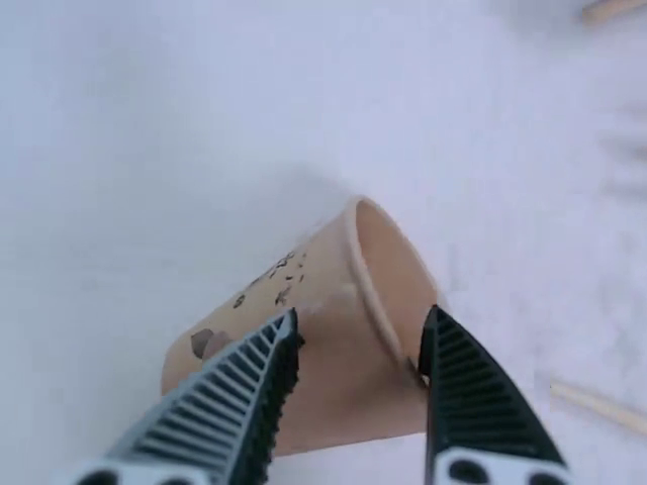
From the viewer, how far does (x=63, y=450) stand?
220mm

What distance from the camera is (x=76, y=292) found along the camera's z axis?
20.9 centimetres

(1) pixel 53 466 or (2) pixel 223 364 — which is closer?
(2) pixel 223 364

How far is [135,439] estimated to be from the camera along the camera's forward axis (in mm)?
88

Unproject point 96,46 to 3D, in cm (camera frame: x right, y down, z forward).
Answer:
(-8.9, -7.8, 19.0)

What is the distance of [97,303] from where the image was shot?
209mm

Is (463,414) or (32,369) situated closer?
(463,414)

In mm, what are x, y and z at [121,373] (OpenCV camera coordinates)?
(-88, 62, 211)

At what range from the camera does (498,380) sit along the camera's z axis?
0.102 meters

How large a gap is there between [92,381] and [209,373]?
0.454ft

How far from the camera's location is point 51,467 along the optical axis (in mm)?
222

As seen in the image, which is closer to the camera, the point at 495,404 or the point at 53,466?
the point at 495,404

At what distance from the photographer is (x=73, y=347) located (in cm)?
21.4

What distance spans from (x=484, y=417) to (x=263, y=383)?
0.047 m

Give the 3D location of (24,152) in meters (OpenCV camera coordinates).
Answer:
(-0.126, -0.037, 0.202)

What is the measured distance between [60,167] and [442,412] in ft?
0.609

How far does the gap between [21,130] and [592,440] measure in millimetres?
274

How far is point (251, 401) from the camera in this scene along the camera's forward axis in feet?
0.322

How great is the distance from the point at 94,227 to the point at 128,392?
77mm

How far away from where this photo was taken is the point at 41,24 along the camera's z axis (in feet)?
0.625
